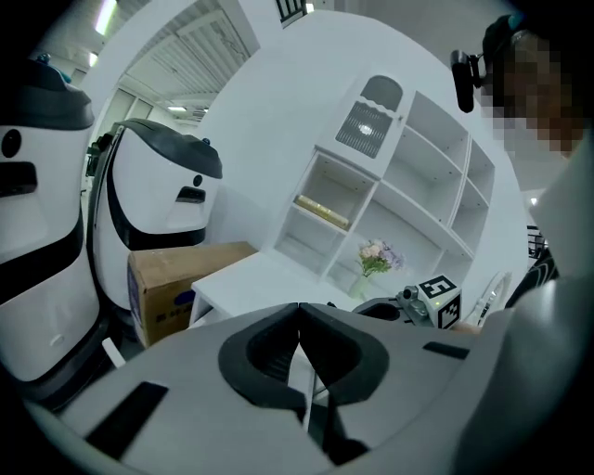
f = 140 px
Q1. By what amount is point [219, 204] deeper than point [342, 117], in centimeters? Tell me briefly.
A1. 42.9 cm.

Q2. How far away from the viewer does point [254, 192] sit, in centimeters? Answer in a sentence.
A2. It's about 85.9 cm away.

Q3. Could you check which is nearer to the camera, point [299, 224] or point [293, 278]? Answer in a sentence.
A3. The closer one is point [293, 278].

